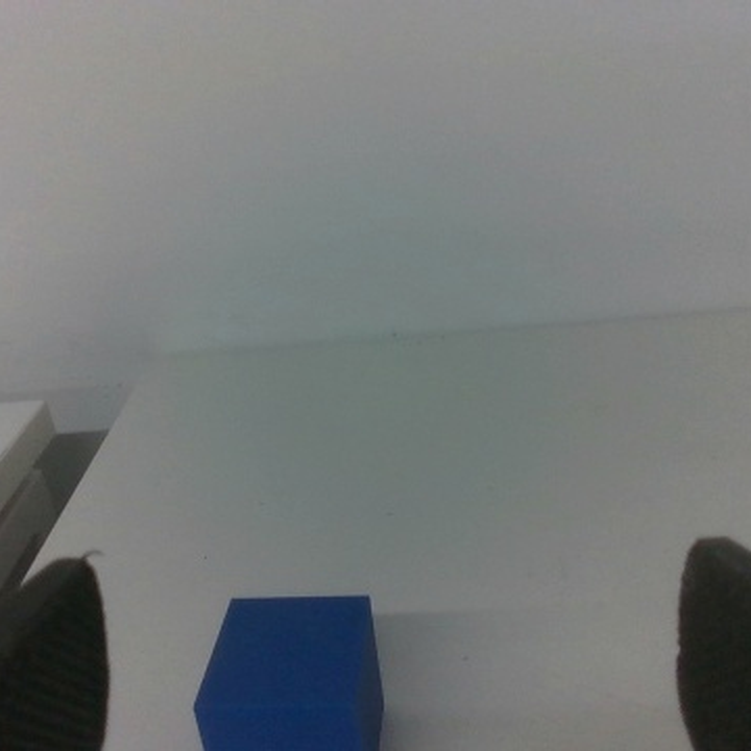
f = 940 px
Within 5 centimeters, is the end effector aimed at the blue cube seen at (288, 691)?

no

